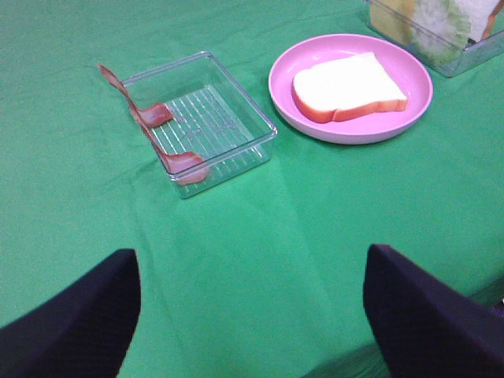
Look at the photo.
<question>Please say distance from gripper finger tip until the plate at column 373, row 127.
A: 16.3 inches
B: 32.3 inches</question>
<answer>A</answer>
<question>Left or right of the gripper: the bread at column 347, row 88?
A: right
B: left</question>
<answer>A</answer>
